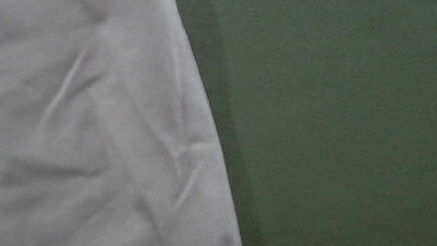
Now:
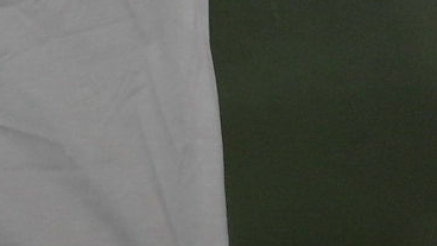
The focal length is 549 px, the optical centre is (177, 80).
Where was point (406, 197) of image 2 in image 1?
out of view
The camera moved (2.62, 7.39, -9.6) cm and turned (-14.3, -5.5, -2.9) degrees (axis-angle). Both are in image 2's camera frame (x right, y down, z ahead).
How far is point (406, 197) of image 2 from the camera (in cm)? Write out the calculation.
Match in image 1: out of view, so can't triangulate
Estimated depth ≈ 26.5 cm
